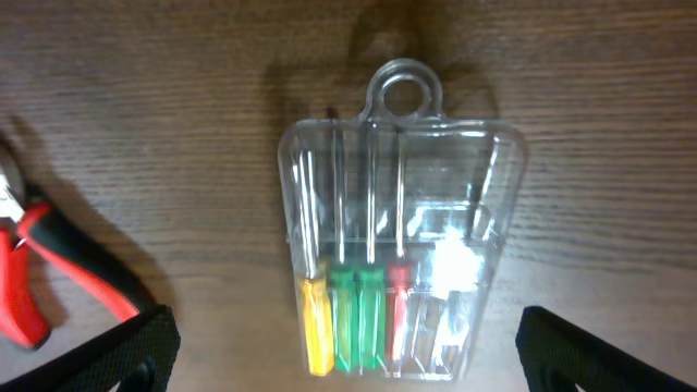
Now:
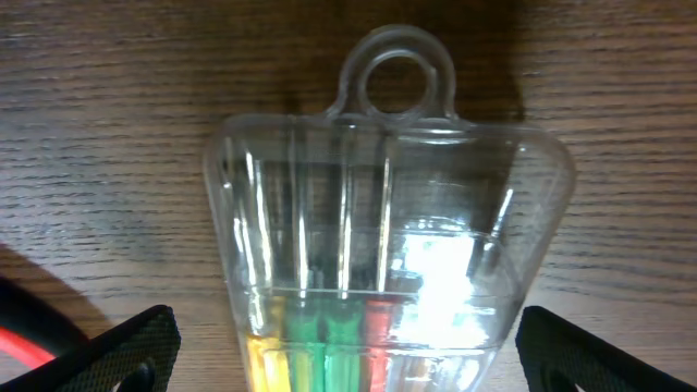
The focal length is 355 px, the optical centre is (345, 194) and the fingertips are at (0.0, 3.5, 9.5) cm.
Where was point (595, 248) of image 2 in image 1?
[543, 223]
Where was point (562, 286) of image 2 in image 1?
[521, 255]
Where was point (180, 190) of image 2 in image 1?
[234, 173]
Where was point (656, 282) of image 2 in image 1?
[593, 252]
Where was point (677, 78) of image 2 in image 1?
[585, 97]
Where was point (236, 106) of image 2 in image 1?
[281, 113]
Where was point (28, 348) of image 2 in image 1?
[117, 302]
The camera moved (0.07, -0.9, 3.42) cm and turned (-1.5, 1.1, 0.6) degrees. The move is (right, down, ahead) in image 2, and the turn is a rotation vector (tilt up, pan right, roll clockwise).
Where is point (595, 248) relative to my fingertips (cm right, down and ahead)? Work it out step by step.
Same point in image 1: (543, 223)
Lens distortion: small
With the camera's turn undone = (543, 223) rotated by (1.5, -1.1, -0.6) degrees = (534, 211)
Shift in x = 534 - 595 = -61 px
Pixels from centre = 534 - 345 = 189 px
Depth = (focal length * move right - pixels from centre * move ahead) / shift = (355 * 0.07 - 189 * 3.42) / (-61) = (24.85 - 646.38) / (-61) = -621.53 / (-61) = 10.2 cm
Right of the camera = (x - centre x) * depth / focal length = (595 - 345) * 10.2 / 355 = 7.2 cm
Down from the camera = (y - centre y) * depth / focal length = (248 - 194) * 10.2 / 355 = 1.6 cm
Offset = (right, down, depth) - fingertips = (7.2, 1.6, 10.2) - (0.0, 3.5, 9.5) = (7.2, -1.9, 0.7) cm
Between the fingers? no
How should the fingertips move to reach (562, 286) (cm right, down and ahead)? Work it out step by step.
Same point in image 1: (521, 255)
Lens distortion: small
With the camera's turn undone = (521, 255) rotated by (1.5, -1.1, -0.6) degrees = (512, 243)
Shift in x = 512 - 562 = -50 px
Pixels from centre = 512 - 345 = 167 px
Depth = (focal length * move right - pixels from centre * move ahead) / shift = (355 * 0.07 - 167 * 3.42) / (-50) = (24.85 - 571.14) / (-50) = -546.29 / (-50) = 10.9 cm
Right of the camera: about 6.8 cm
Down from the camera: about 2.9 cm
Offset = (right, down, depth) - fingertips = (6.8, 2.9, 10.9) - (0.0, 3.5, 9.5) = (6.8, -0.6, 1.4) cm
Between the fingers? no
